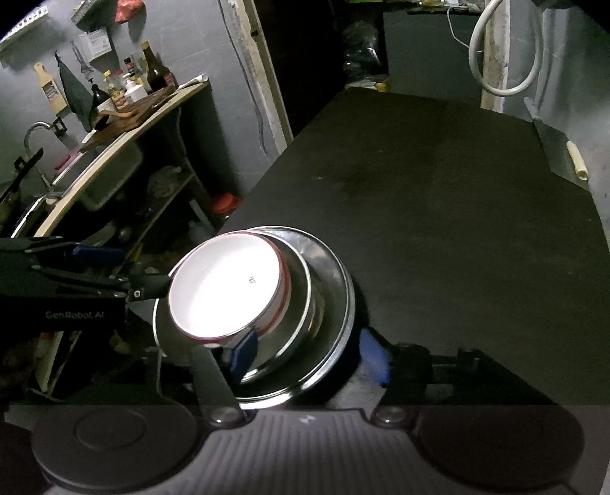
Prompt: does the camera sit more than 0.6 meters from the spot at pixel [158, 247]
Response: yes

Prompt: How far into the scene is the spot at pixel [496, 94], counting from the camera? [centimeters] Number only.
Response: 46.6

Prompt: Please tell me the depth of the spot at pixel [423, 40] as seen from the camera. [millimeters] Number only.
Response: 749

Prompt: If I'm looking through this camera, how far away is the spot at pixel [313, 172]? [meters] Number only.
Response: 0.361

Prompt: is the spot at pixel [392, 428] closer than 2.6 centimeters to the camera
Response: no

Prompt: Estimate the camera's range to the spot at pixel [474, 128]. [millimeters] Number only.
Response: 369

